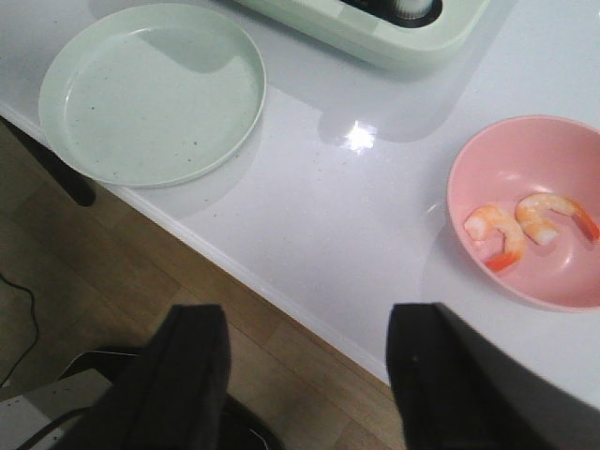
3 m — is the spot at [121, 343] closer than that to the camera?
yes

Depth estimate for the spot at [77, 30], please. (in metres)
The camera is 0.442 m from the spot at [77, 30].

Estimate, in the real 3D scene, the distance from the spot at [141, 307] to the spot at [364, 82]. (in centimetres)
I'd say 88.8 cm.

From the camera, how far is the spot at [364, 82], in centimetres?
41.1 cm.

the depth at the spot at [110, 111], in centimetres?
Its depth is about 39.5 cm.

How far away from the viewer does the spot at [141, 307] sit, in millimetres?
Its depth is about 1108 mm.

